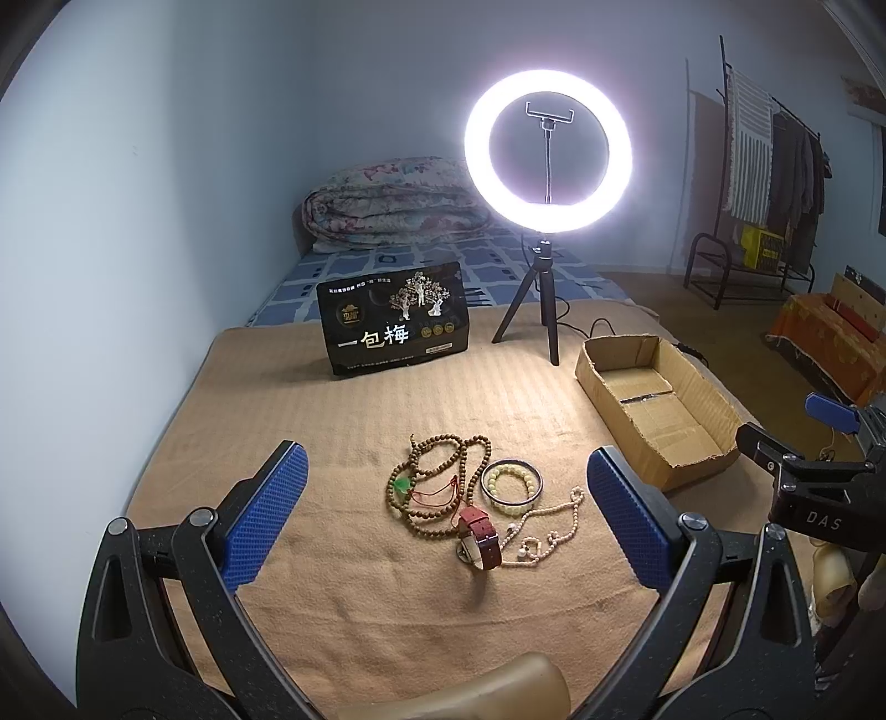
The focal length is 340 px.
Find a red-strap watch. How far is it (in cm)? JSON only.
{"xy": [481, 551], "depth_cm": 25.2}
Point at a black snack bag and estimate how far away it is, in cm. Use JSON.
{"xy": [382, 321], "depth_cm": 53.0}
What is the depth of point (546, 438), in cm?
41.7
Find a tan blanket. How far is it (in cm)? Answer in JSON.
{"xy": [367, 611], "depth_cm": 23.7}
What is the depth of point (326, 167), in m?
1.483
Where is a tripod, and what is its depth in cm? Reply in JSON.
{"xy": [542, 263], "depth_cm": 53.8}
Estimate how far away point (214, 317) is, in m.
0.622
